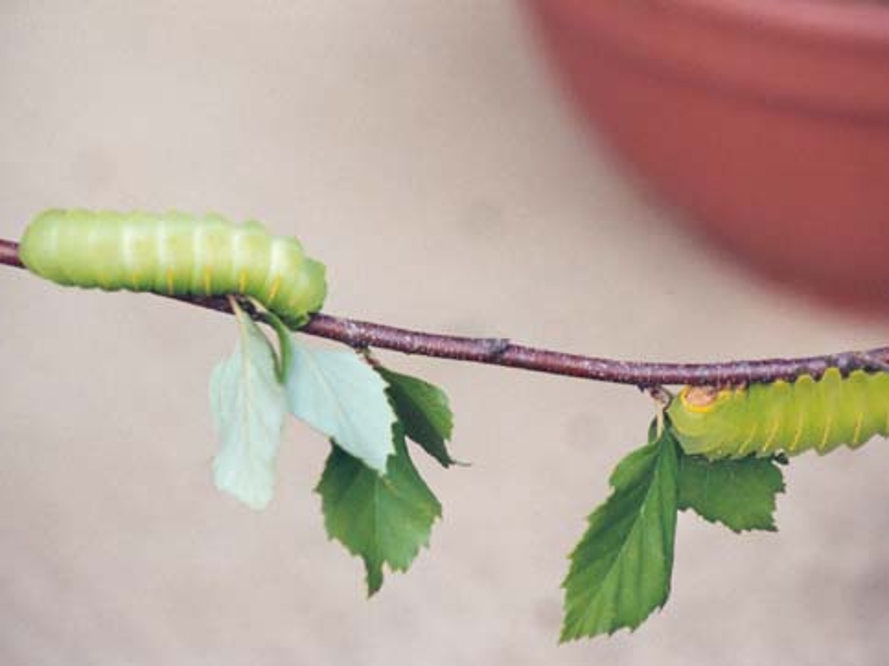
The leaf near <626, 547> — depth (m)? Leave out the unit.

0.491

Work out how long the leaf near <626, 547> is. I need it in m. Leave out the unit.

0.050

